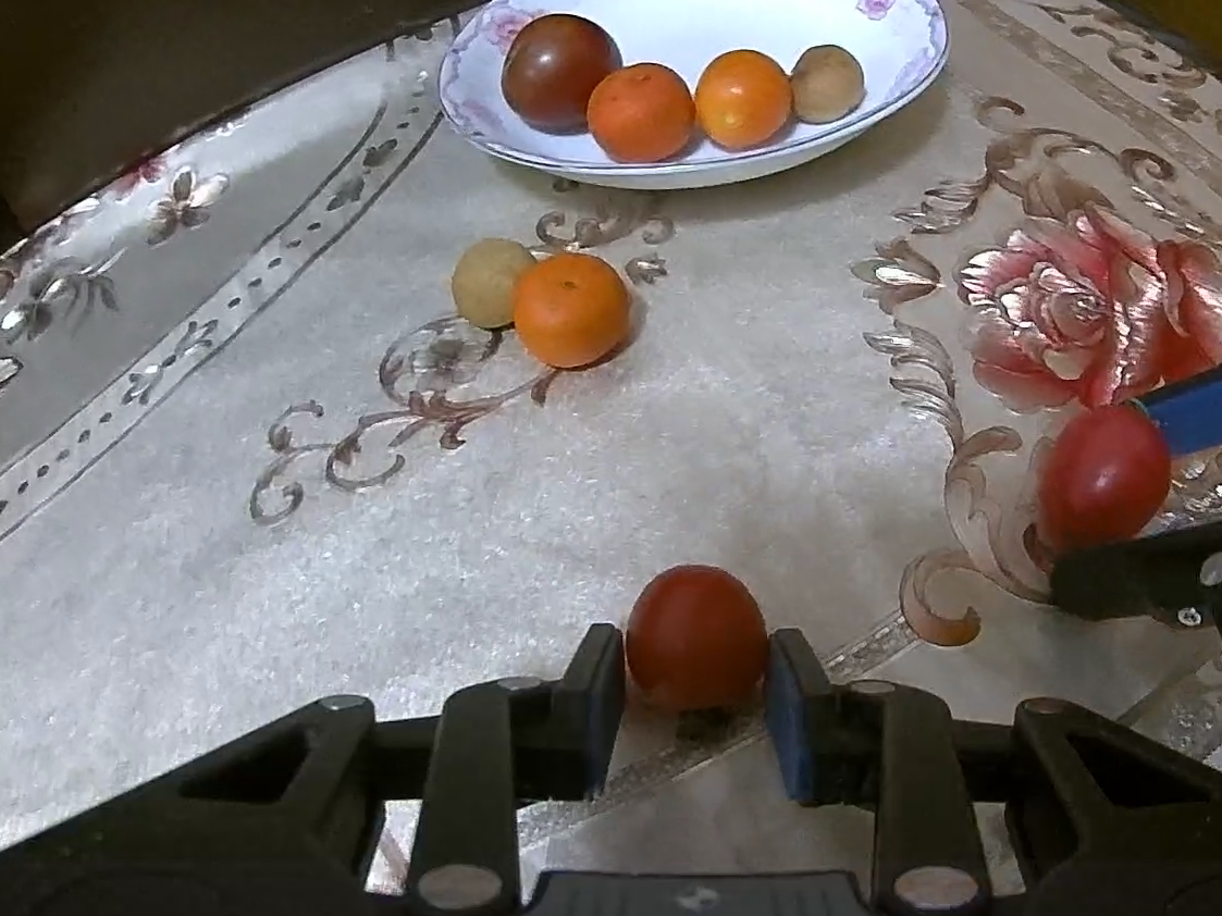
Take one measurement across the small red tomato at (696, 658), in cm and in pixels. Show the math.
Physical span ≈ 2.8 cm
Edges: (696, 565), (696, 715)
Apparent span = 715 - 565 = 150 px
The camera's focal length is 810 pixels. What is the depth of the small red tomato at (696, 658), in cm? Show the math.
Distance from the camera = focal length × physical span / apparent span = 810 × 2.8 / 150 = 15.1 cm
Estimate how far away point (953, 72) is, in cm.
27.8
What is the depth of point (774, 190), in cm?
24.7
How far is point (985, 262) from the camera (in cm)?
22.1
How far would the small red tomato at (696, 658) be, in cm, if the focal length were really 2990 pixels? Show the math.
Distance from the camera = focal length × physical span / apparent span = 2990 × 2.8 / 150 = 55.8 cm
